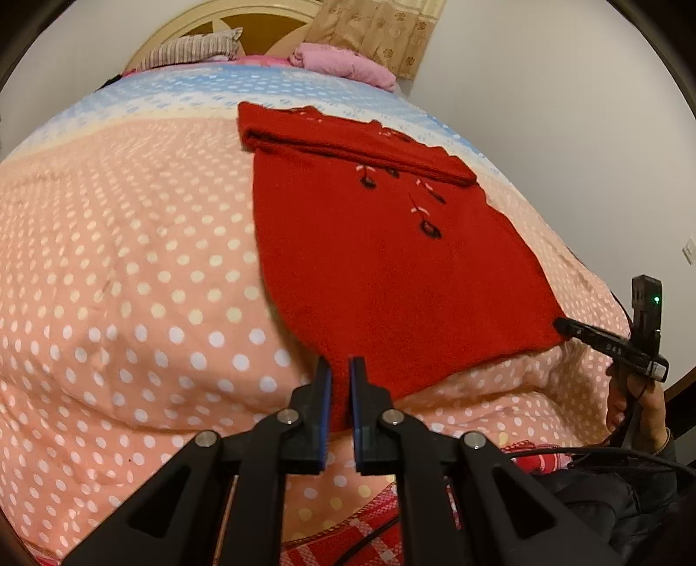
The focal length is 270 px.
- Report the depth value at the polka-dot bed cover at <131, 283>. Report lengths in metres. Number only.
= 0.137
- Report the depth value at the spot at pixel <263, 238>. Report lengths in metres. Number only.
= 0.182
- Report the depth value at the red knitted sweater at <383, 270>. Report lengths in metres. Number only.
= 0.192
